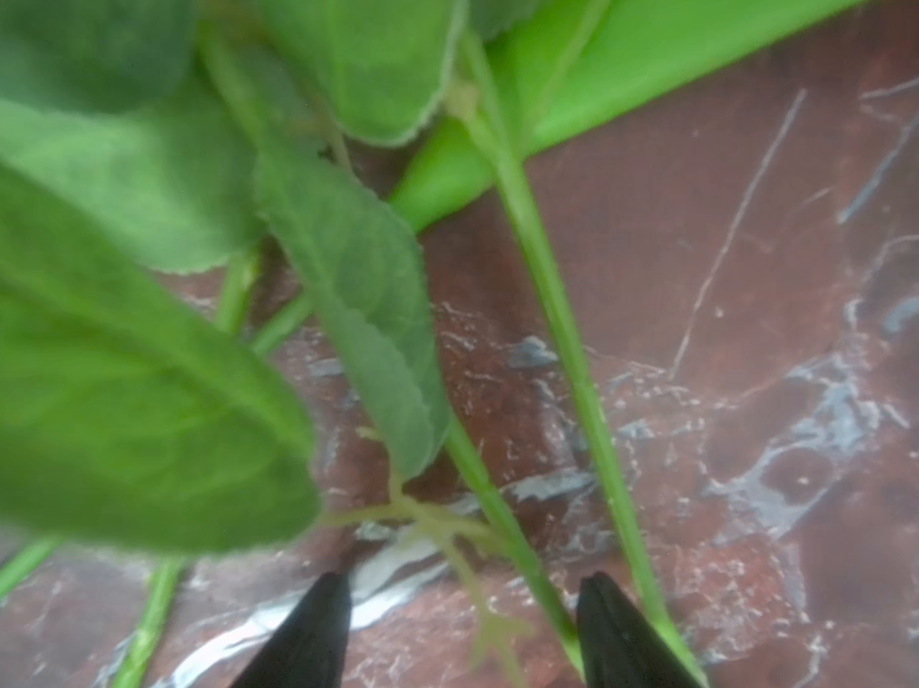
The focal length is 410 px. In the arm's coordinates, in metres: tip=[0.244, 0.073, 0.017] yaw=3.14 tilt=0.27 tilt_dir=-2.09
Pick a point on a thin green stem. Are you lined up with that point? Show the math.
Thin green stem: at (19, 566)
Going straight down, the gripper lands at: (459, 562)
Error right in the image ≈ -0.097 m
Error up in the image ≈ 0.008 m
Image right, in the arm's axes = (cos(yaw), sin(yaw)) = (cos(3.14), sin(3.14)) = (-1.000, 0.002)
Image up, in the arm's axes = (-sin(yaw), cos(yaw)) = (-0.002, -1.000)
Move = error right · image right + error up · image up = -0.097 · (-1.000, 0.002) + 0.008 · (-0.002, -1.000) = (0.097, -0.008) m
Target = tip + move = (0.244, 0.073) + (0.097, -0.008) = (0.341, 0.065) m
Length of the move = √(0.097² + (-0.008)²) = 0.097 m
Lined up (within 0.02 m)? 0.097 ≥ 0.02, so no
